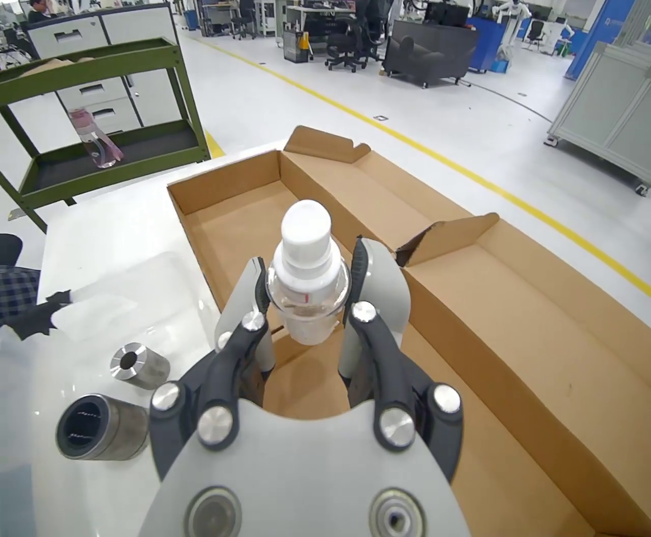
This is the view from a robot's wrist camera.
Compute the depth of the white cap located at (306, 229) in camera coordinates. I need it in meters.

about 0.080m

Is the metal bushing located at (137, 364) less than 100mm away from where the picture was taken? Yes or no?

no

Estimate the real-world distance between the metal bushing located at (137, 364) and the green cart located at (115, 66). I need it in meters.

about 0.863m

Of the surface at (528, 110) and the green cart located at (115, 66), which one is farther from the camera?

the surface at (528, 110)

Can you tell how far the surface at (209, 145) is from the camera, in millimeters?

about 1808mm

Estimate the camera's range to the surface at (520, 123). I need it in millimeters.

about 2109mm

